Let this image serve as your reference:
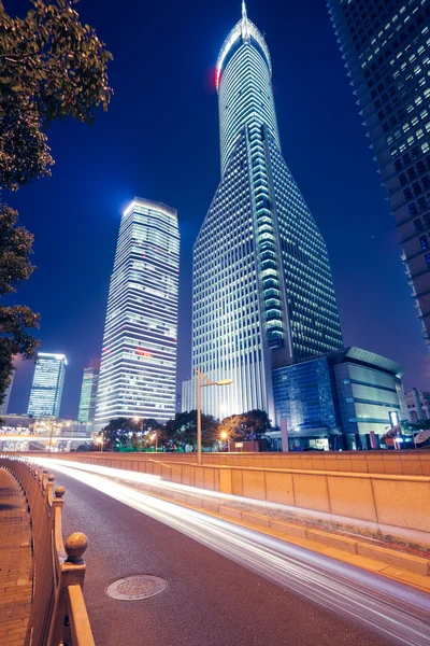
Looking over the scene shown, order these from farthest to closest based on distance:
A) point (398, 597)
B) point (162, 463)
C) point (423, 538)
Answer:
point (162, 463) > point (423, 538) > point (398, 597)

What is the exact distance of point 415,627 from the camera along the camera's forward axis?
14.3 ft

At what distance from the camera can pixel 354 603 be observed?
16.3 feet

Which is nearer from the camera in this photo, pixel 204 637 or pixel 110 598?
pixel 204 637

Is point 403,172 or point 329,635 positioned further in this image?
point 403,172

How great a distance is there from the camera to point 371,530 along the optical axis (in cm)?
805

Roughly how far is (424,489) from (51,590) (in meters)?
8.23

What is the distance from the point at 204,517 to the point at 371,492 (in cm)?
598

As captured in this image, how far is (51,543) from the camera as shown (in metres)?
4.18

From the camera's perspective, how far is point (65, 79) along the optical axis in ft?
19.2

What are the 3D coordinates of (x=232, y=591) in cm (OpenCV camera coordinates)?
(31, 464, 546)

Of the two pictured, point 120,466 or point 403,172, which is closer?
point 120,466

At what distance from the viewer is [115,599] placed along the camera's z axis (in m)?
5.20

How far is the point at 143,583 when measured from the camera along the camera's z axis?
5.84 meters

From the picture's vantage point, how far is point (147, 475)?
25.8m

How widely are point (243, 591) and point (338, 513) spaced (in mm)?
5368

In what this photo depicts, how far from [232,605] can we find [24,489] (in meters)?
17.1

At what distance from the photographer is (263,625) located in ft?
14.5

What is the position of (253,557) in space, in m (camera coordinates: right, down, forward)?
(0.87, 5.30, 7.16)

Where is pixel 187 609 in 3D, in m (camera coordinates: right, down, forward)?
(-0.42, 4.41, 4.86)

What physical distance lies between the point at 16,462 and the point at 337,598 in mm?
26717

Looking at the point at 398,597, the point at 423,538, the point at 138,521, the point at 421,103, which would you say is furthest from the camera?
the point at 421,103

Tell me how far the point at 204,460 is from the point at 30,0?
38317 mm
